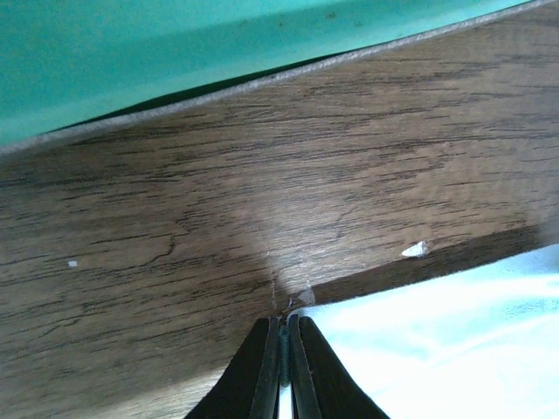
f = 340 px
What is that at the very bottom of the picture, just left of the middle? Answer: It is the pair of dark, pointed fingers of a gripper.
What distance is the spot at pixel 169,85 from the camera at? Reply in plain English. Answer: The camera is 7.1 cm from the spot at pixel 169,85.
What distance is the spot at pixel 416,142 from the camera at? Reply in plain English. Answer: It's roughly 9.8 cm from the lens.
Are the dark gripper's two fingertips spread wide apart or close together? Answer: The two fingertips are close together.
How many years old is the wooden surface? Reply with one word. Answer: Unknown
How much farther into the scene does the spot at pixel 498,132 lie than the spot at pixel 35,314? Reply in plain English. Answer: About 2.7 cm.
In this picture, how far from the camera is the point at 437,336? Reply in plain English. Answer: 11.8 cm from the camera.
